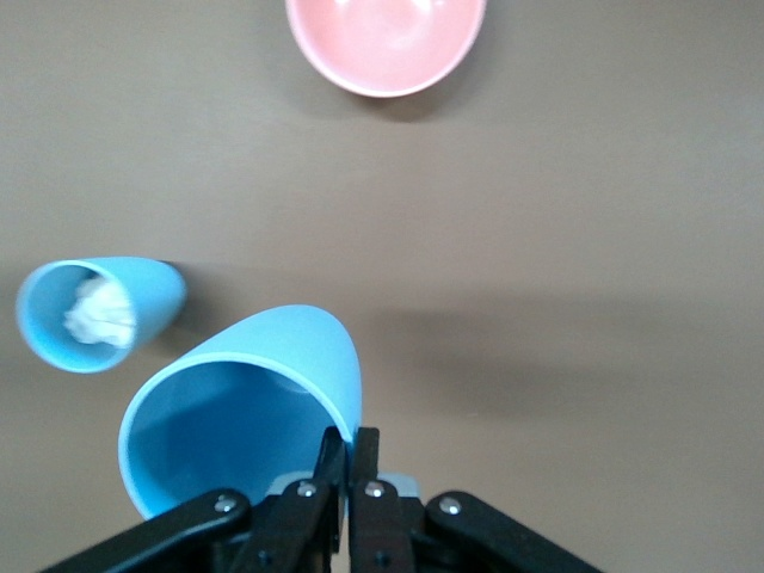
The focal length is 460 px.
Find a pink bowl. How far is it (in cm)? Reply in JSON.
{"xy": [380, 48], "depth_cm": 36.1}
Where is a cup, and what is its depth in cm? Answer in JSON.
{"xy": [152, 285], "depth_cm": 35.1}
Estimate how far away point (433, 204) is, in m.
0.394
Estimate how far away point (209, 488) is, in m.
0.170
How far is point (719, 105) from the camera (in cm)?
37.4
